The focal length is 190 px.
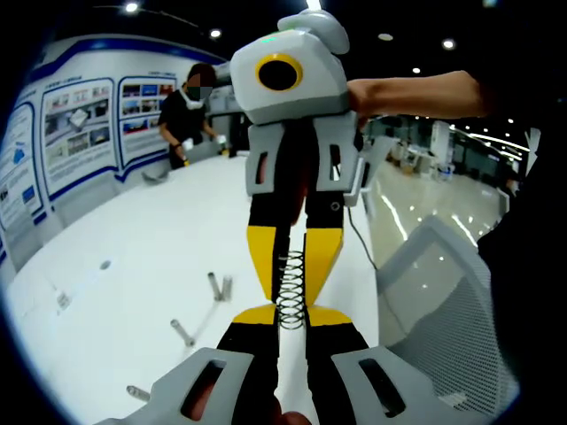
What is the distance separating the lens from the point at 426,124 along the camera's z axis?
4.22 metres

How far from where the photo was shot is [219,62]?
2249mm

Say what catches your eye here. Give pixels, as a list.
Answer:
- spring [291, 287]

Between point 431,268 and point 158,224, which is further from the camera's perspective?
point 158,224

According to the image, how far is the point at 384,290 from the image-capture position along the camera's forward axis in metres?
0.32

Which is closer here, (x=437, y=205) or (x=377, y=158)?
(x=377, y=158)

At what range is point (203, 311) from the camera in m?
0.25

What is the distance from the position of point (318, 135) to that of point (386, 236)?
2.08 meters

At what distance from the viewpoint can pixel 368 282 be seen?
0.32 metres

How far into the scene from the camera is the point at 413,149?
4.47 metres

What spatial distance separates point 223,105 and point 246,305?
2778mm

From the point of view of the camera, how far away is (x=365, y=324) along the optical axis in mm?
237

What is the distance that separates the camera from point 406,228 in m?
2.00

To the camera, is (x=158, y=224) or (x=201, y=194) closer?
(x=158, y=224)

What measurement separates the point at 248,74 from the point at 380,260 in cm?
177.1

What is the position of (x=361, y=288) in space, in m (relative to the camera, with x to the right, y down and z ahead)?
(0.137, 0.130, 0.306)

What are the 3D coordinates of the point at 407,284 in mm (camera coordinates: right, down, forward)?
(212, 119, 264)

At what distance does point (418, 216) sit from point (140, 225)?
301.4 centimetres
